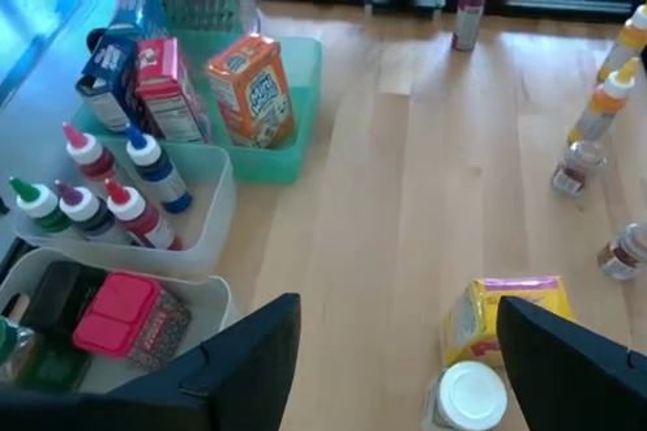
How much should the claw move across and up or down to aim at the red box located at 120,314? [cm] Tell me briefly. Just 20.0 centimetres left and 11.4 centimetres down.
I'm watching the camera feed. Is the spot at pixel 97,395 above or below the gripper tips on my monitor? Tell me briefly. The spot at pixel 97,395 appears below the gripper tips in the 2D image.
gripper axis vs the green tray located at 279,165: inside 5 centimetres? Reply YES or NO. NO
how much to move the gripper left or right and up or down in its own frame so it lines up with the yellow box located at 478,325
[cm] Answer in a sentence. The alignment correction needed for the yellow box located at 478,325 in the end effector's frame is 7.2 centimetres right and 10.1 centimetres down.
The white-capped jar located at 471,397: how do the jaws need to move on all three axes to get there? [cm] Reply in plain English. 6.5 centimetres right, 13.9 centimetres down and 13.1 centimetres forward in the hand's frame.
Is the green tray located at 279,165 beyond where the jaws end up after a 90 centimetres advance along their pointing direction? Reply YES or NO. NO
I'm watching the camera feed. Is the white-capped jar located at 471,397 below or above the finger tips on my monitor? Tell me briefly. In the photo, the white-capped jar located at 471,397 is below the finger tips.
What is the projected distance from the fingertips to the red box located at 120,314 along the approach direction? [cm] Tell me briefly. About 19.5 centimetres, forward only.
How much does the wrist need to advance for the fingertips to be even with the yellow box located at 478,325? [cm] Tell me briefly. The yellow box located at 478,325: 15.9 centimetres.
